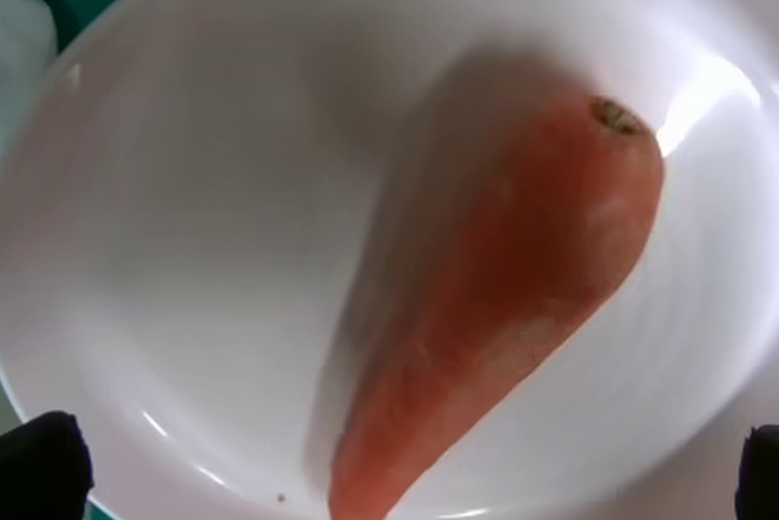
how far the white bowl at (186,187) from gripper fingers 7.3 centimetres
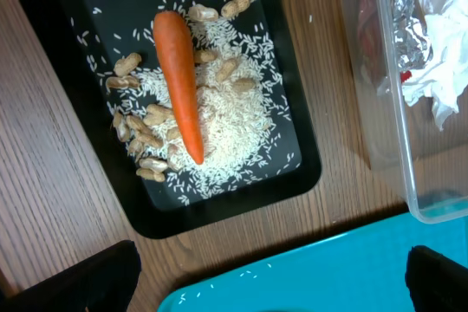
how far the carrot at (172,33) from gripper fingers 20.6 centimetres
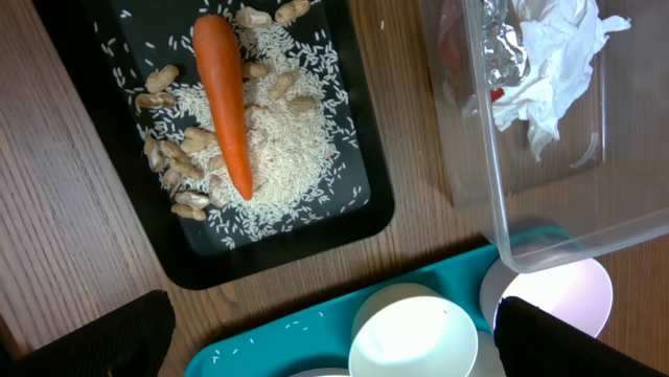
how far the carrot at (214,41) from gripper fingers 20.4 centimetres
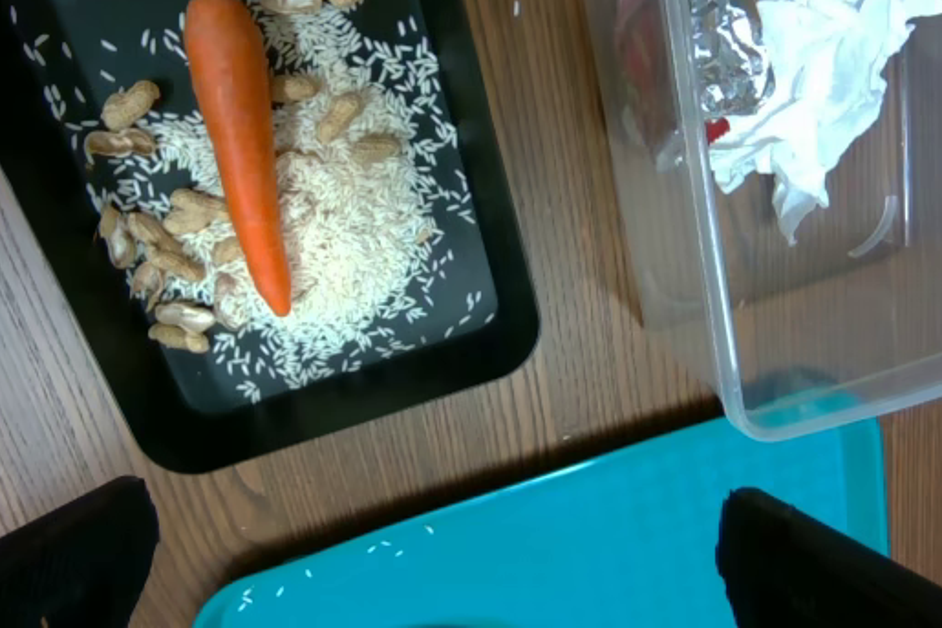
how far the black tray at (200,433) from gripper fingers 23.0 centimetres
